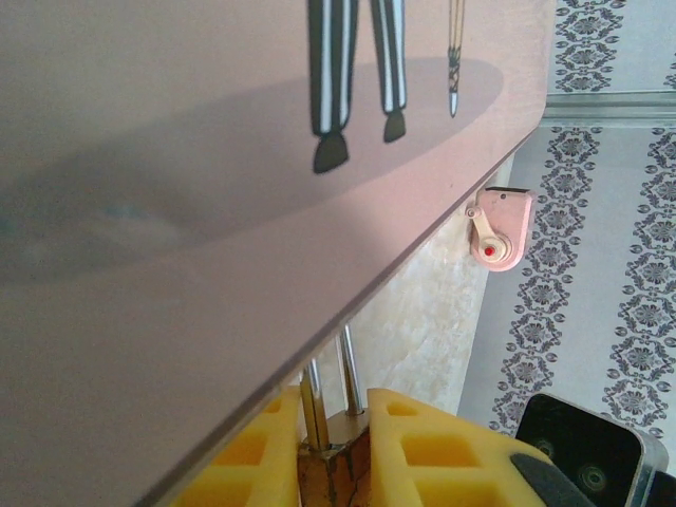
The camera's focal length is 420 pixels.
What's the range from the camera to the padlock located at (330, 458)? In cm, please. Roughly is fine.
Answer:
approximately 7 cm
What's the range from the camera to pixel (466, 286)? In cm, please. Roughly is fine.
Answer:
approximately 49 cm
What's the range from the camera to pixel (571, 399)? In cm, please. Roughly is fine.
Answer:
approximately 58 cm
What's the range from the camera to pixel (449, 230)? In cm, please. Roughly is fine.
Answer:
approximately 39 cm
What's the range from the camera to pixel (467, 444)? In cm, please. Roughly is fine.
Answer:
approximately 7 cm
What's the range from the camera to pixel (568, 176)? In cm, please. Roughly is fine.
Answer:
approximately 65 cm
